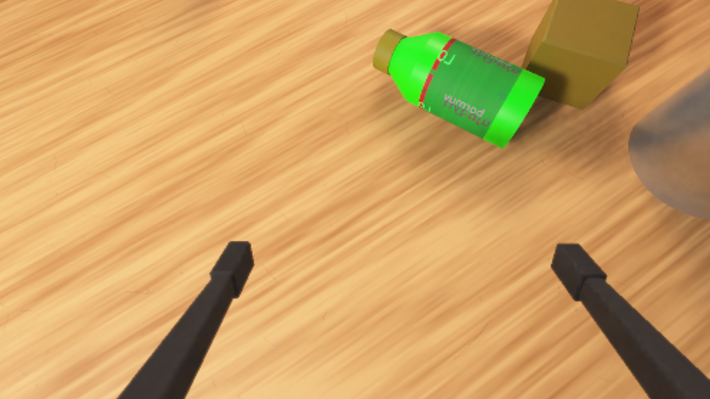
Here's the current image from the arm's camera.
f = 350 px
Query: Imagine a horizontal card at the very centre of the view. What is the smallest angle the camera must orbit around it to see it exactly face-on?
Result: 18 deg
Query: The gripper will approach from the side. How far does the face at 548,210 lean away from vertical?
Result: 90 deg
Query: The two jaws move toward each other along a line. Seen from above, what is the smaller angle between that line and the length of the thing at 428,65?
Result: 32 deg
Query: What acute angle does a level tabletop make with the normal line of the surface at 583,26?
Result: 90 deg
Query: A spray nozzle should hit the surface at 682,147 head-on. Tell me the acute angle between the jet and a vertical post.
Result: 90 deg
